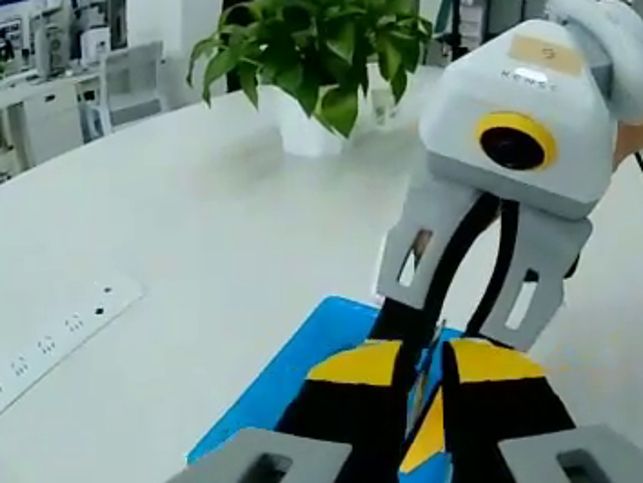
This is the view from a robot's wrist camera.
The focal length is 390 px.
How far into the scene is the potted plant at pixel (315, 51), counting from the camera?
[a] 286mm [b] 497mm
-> b
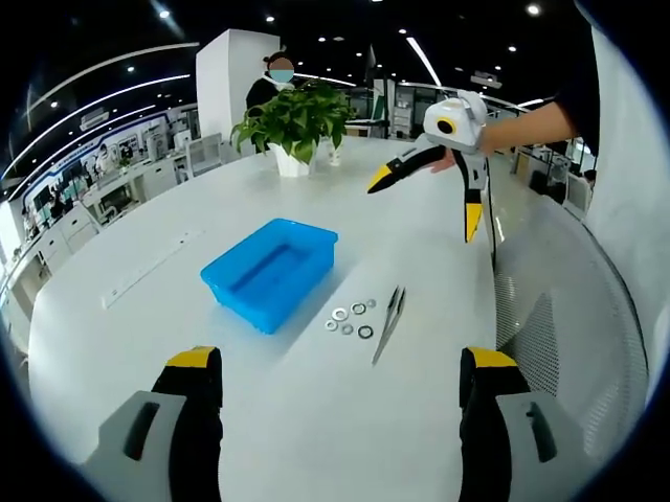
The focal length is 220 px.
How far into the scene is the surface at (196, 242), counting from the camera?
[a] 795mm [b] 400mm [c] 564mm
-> b
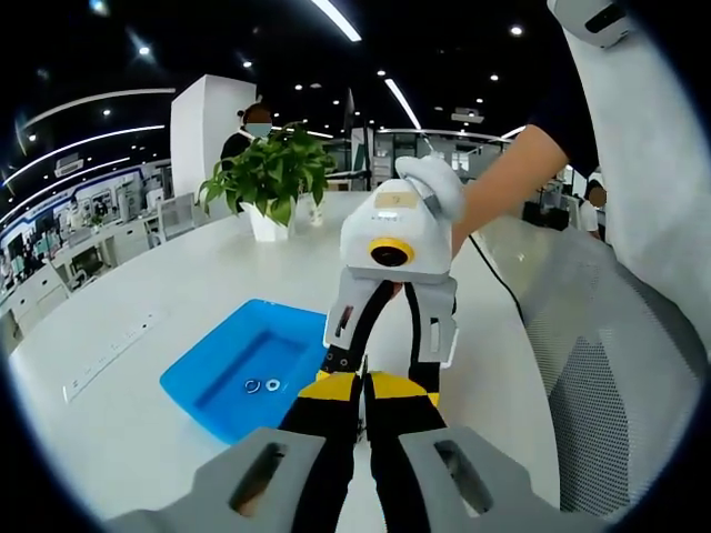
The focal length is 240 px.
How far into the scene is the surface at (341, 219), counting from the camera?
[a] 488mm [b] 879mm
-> b
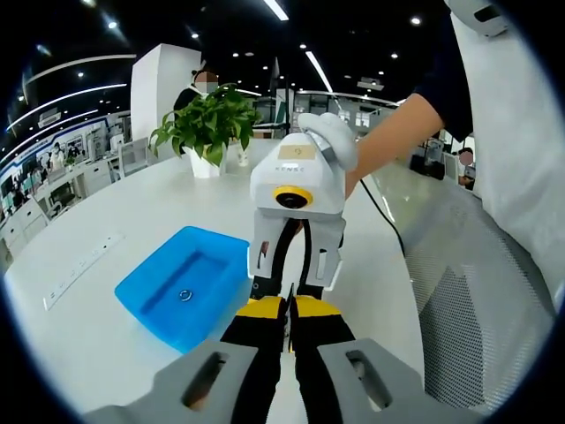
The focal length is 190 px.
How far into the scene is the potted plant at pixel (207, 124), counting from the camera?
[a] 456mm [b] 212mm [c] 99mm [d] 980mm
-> a
